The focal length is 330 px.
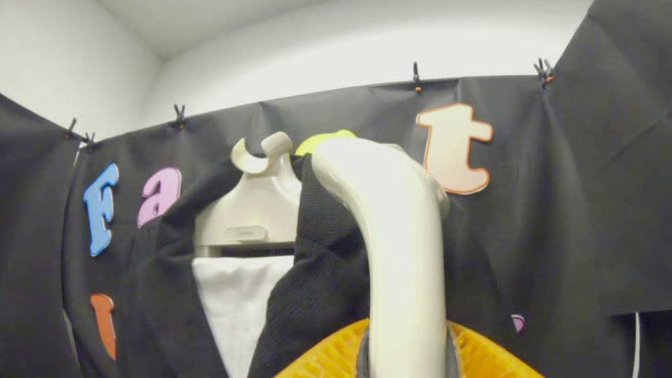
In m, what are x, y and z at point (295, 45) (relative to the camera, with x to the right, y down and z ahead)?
(-0.205, -0.705, 1.292)

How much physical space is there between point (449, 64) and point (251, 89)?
761 mm

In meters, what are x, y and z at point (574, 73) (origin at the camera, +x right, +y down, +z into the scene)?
(0.559, -0.339, 0.594)

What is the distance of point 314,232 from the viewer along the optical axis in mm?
245

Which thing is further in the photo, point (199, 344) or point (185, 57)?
point (185, 57)

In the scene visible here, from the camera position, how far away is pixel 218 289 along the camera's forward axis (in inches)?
10.32

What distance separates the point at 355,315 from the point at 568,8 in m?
1.565

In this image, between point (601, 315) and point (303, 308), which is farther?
point (601, 315)

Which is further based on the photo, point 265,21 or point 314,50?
point 265,21

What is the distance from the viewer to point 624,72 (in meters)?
0.406

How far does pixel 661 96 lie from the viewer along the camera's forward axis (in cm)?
31.7

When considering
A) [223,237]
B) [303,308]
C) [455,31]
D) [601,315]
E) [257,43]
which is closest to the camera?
[303,308]

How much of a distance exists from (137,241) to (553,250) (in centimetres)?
78.8

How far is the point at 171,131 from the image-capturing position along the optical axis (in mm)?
1001

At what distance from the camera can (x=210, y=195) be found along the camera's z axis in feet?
1.092

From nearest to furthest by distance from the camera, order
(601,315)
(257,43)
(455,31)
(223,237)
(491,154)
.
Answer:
1. (223,237)
2. (601,315)
3. (491,154)
4. (455,31)
5. (257,43)

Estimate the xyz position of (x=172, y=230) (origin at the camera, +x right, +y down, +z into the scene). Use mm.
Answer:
(-167, 45, 298)

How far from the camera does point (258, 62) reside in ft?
4.337

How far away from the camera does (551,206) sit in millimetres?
655

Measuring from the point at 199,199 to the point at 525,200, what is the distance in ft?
2.198

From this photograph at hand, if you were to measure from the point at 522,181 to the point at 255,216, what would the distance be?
64.1cm

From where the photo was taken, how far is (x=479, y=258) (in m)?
0.233

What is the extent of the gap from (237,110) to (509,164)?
0.803 meters
